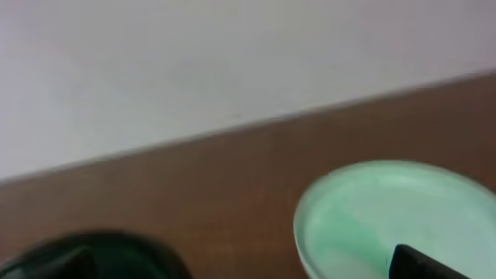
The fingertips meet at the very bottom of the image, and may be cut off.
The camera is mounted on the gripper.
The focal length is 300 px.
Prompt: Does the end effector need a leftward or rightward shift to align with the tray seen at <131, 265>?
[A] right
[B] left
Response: [B] left

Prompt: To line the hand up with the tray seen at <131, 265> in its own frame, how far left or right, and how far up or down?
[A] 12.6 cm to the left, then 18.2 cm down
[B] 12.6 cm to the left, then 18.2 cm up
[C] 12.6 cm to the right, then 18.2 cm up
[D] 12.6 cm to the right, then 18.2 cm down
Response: [A] 12.6 cm to the left, then 18.2 cm down

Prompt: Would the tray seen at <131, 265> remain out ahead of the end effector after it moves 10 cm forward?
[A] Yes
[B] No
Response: [A] Yes

